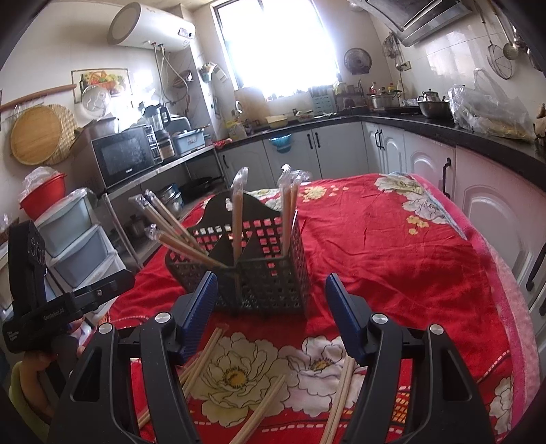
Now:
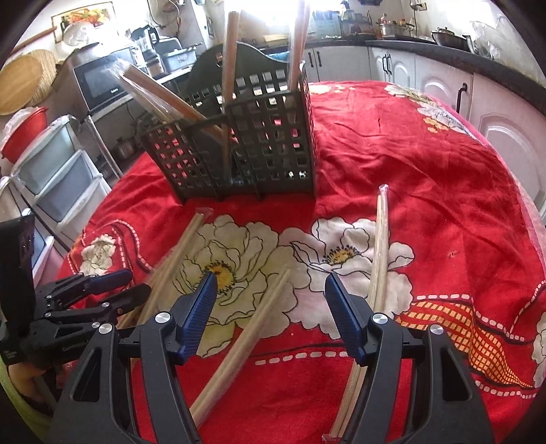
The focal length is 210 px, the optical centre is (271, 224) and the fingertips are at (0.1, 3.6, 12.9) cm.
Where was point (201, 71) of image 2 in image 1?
[213, 208]
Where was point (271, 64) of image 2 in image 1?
[270, 213]
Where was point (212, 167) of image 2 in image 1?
[227, 295]
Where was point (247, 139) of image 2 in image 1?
[253, 283]
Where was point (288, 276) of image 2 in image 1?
[284, 379]
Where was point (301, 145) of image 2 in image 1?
[294, 287]
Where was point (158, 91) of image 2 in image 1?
[185, 249]
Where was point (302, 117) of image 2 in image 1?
[293, 272]
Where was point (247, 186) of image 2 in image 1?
[254, 310]
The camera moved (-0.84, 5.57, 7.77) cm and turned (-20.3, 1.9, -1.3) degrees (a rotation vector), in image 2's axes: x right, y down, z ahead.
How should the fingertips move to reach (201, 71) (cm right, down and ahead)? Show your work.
Match in image 1: (213, 208)
Lens distortion: too large to triangulate
Depth ≈ 18.2 cm
Right of the camera ≈ -8.0 cm
Down from the camera ≈ -17.5 cm
Offset = (right, down, depth) - fingertips = (-8.0, -17.5, 18.2) - (0.1, 3.6, 12.9) = (-8.1, -21.1, 5.3) cm
Is that point where the fingertips would close? no
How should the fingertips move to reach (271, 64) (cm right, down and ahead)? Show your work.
Match in image 1: (270, 213)
Lens distortion: too large to triangulate
Depth ≈ 16.9 cm
Right of the camera ≈ 0.0 cm
Down from the camera ≈ -16.3 cm
Offset = (right, down, depth) - fingertips = (0.0, -16.3, 16.9) - (0.1, 3.6, 12.9) = (-0.1, -19.9, 4.0) cm
Is that point where the fingertips would close? no
